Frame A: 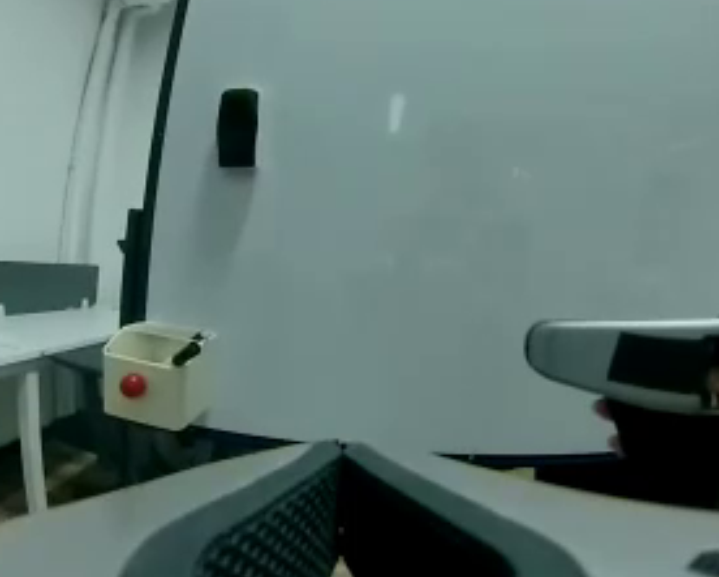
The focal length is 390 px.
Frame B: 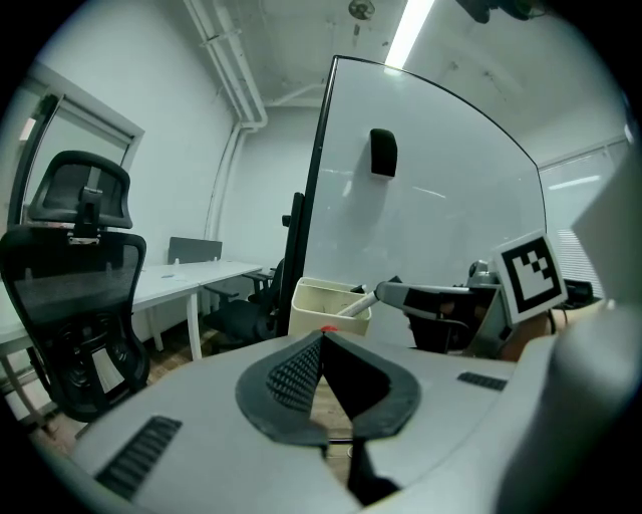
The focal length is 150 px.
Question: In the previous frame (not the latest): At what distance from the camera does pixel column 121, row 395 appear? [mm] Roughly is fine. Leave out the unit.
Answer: 430

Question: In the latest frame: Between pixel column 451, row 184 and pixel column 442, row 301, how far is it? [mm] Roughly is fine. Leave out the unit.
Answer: 351

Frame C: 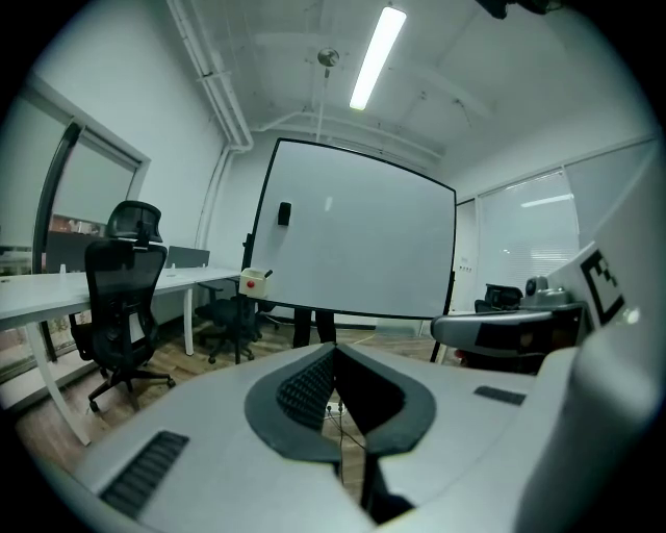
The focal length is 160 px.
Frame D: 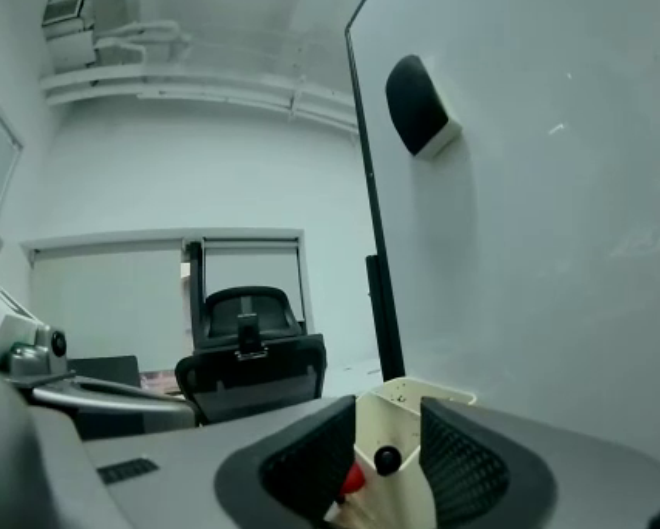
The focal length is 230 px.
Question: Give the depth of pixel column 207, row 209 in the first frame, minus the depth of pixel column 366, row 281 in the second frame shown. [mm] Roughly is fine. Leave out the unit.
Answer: 217

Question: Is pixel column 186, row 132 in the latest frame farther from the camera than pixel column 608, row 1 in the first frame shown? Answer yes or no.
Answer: yes

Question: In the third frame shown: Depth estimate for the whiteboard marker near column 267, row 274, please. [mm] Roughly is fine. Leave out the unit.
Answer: 625

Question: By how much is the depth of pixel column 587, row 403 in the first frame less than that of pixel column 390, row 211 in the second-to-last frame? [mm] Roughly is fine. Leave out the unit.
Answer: 284

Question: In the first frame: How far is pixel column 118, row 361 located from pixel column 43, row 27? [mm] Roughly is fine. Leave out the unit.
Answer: 2207

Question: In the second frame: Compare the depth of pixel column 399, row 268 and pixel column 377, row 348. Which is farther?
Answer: pixel column 399, row 268

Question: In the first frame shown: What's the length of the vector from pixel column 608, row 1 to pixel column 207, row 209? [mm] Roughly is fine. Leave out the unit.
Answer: 717

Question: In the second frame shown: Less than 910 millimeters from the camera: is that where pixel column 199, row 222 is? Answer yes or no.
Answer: no

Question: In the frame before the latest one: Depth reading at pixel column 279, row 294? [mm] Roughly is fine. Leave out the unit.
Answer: 741

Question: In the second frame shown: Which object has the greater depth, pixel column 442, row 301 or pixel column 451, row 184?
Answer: pixel column 451, row 184

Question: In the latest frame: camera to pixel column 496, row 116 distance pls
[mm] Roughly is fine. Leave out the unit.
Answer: 136

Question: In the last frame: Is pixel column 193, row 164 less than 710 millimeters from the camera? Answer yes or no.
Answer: no

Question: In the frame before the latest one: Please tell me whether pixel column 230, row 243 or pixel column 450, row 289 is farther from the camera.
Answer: pixel column 230, row 243

